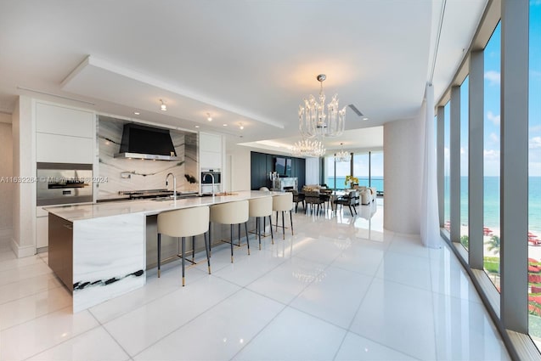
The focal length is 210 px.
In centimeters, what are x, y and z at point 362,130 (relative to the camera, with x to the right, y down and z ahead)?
(309, -169, 717)

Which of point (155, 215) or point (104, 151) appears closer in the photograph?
point (155, 215)

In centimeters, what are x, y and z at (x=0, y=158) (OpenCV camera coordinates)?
(-566, -47, 448)

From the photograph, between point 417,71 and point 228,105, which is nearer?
point 417,71

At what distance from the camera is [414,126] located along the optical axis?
15.1 ft

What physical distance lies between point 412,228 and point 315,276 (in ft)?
10.5

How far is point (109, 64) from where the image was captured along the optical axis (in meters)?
2.35

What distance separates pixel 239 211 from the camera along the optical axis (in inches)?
130

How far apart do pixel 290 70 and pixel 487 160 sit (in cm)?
255

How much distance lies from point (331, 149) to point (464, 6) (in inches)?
420

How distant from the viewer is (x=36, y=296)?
2210 mm

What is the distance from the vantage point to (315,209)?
799 centimetres

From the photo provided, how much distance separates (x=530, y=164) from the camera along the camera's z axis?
153 cm

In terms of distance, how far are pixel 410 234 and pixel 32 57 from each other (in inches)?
257

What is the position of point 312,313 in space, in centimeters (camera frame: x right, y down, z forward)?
(39, 122, 197)

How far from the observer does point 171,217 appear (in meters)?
2.51

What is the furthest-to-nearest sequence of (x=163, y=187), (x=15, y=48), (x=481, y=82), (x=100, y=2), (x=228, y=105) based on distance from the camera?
(x=163, y=187) > (x=228, y=105) > (x=481, y=82) > (x=15, y=48) > (x=100, y=2)

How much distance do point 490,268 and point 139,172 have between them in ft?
21.5

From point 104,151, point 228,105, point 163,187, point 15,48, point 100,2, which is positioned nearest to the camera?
point 100,2

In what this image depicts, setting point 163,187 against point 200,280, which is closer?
point 200,280

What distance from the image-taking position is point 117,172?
481 cm

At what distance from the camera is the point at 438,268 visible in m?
2.93

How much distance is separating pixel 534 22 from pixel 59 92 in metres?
5.30
